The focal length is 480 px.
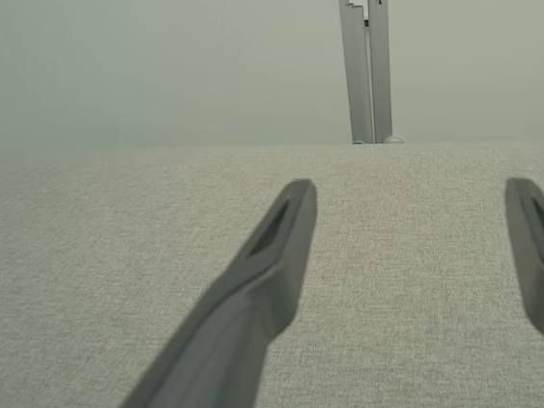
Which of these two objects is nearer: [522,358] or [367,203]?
[522,358]

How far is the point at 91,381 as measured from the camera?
11.66 inches

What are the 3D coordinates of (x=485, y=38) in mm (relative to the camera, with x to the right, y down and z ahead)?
(296, -233, 608)

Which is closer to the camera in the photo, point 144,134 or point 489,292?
point 489,292

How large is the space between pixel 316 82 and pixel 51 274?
0.470 m

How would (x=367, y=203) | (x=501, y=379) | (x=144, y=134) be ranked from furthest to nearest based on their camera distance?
(x=144, y=134) > (x=367, y=203) > (x=501, y=379)

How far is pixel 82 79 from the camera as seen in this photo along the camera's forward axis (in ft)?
2.786

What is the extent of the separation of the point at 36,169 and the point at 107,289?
0.833 ft

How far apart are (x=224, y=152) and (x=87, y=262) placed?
0.186m

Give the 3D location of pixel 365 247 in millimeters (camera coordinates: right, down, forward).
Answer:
(67, 32, 344)

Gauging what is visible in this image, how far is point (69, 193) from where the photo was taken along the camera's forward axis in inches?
19.43

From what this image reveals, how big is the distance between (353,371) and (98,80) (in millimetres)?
722

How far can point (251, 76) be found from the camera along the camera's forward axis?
75.7 cm

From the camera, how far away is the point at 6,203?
1.627 feet

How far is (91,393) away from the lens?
11.36 inches

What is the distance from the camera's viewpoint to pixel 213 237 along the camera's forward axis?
1.274 ft

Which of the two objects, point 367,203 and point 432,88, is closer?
point 367,203

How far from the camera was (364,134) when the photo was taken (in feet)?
2.475

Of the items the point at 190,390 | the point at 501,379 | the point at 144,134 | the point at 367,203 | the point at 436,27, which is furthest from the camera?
the point at 144,134

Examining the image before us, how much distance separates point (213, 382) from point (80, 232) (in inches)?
15.04

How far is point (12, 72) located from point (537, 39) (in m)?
0.838

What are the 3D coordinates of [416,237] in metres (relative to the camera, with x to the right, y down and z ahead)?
(0.106, 0.026, 0.343)

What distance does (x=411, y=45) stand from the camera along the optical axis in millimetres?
647
